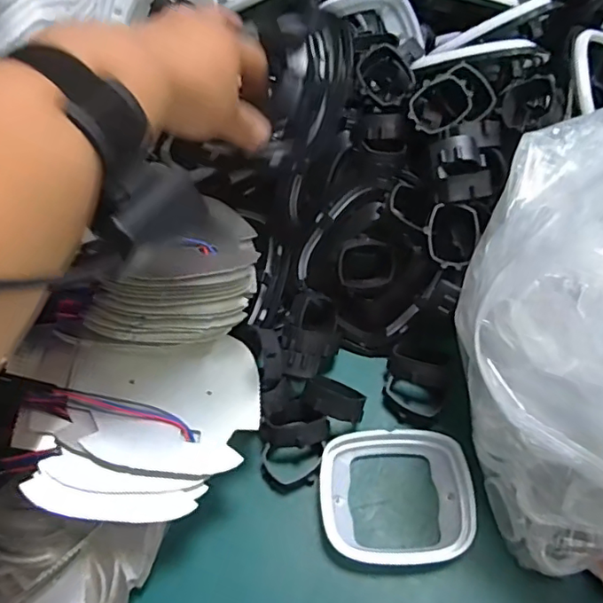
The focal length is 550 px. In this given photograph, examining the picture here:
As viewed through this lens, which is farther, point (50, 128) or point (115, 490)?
point (115, 490)

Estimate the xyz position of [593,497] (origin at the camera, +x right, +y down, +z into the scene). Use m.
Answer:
(0.176, 0.118, 0.331)

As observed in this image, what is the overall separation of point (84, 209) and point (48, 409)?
0.489 feet

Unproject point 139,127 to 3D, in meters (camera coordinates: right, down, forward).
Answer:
(-0.077, -0.083, 0.260)

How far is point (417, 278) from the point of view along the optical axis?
1.447ft

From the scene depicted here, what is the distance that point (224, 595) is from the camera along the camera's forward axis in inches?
15.08

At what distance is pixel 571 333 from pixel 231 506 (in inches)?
10.23

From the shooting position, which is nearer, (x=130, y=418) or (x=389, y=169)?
(x=130, y=418)

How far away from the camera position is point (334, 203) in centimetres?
45.3

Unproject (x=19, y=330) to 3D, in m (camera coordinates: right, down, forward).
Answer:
(-0.119, 0.012, 0.231)

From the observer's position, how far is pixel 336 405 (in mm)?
409

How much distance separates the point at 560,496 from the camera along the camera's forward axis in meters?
0.336

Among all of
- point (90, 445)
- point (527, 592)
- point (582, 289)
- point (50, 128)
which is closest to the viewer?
point (50, 128)

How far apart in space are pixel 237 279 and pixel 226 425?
0.099 meters

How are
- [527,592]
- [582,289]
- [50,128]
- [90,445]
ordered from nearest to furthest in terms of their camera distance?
[50,128]
[582,289]
[90,445]
[527,592]

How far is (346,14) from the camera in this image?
1.713 ft

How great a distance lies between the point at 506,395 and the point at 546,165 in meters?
0.132

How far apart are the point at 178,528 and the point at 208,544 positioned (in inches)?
0.97

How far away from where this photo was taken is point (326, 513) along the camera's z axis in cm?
38.8

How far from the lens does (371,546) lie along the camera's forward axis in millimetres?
383

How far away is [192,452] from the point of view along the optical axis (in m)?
0.345

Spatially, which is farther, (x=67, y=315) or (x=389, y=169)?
(x=389, y=169)
